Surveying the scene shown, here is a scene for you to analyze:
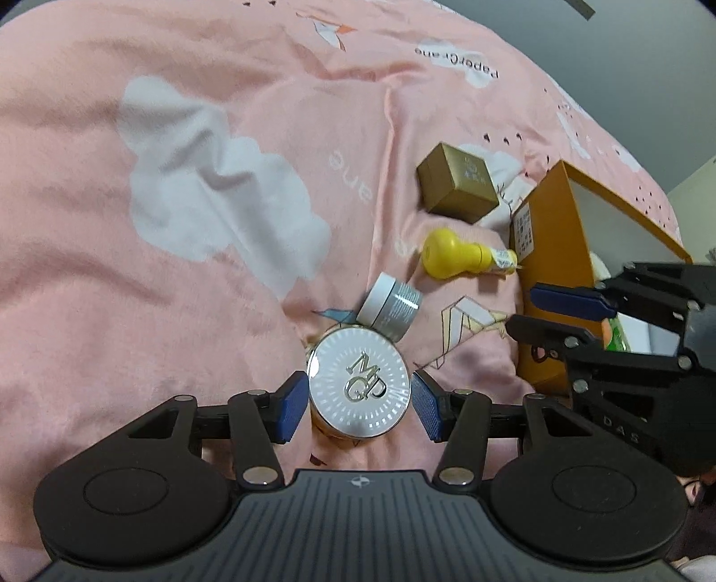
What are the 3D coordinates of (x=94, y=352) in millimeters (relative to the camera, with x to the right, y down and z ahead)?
(-85, 17, 81)

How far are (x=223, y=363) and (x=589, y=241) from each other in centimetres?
43.9

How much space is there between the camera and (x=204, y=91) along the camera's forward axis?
6.20 inches

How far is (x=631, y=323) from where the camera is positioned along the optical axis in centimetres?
36.3

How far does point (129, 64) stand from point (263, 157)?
0.103 m

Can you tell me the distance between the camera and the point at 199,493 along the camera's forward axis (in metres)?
0.051

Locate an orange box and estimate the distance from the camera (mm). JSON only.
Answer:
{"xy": [555, 250], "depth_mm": 271}

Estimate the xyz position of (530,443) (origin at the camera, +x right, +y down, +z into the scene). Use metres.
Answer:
(0.042, 0.036, 0.070)

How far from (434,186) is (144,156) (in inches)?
9.36

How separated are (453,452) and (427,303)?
193 millimetres

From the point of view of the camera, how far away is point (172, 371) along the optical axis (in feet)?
0.347

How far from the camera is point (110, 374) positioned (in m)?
0.083

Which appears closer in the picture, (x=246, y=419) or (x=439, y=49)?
(x=246, y=419)

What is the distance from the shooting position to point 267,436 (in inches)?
2.99

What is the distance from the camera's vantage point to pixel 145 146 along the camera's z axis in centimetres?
12.3

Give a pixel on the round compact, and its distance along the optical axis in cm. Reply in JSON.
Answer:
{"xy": [358, 389], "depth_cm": 20.6}

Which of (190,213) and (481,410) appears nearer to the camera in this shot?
(481,410)

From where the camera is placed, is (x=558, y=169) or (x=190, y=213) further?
(x=558, y=169)

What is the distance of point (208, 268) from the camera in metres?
0.143
